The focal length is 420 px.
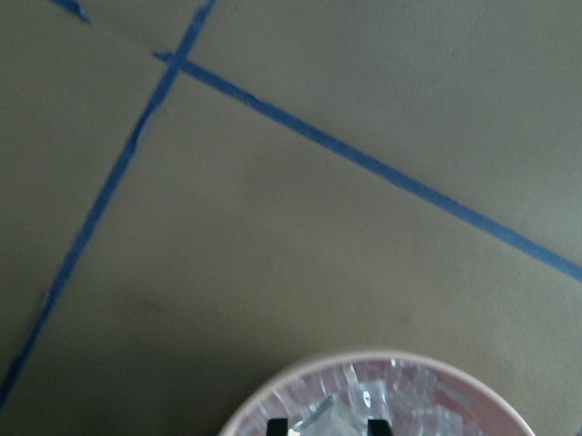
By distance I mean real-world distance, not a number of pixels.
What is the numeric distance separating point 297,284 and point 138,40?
225 millimetres

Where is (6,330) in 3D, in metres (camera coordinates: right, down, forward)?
(-0.221, 0.088, 0.324)

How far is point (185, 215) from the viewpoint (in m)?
0.323

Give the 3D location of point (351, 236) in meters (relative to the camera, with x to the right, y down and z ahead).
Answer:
(0.045, 0.015, 0.322)

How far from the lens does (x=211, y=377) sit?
321 mm

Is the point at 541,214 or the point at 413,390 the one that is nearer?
the point at 413,390

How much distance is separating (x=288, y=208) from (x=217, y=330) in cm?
10.8

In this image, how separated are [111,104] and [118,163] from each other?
0.045 m

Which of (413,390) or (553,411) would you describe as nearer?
(413,390)

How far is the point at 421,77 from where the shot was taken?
323mm

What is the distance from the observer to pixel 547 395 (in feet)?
1.045

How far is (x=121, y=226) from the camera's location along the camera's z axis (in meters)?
0.324

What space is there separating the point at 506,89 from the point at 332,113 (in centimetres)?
13.5

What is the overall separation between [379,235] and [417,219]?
32mm

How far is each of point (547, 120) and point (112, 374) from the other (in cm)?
38.7

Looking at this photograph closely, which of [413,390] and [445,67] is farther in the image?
[445,67]

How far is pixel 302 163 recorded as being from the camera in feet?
1.060

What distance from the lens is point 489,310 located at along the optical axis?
32.0 centimetres

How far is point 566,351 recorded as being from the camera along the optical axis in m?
0.319

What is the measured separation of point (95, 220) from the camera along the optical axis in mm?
324

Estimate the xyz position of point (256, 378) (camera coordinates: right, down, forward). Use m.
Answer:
(-0.027, 0.123, 0.321)
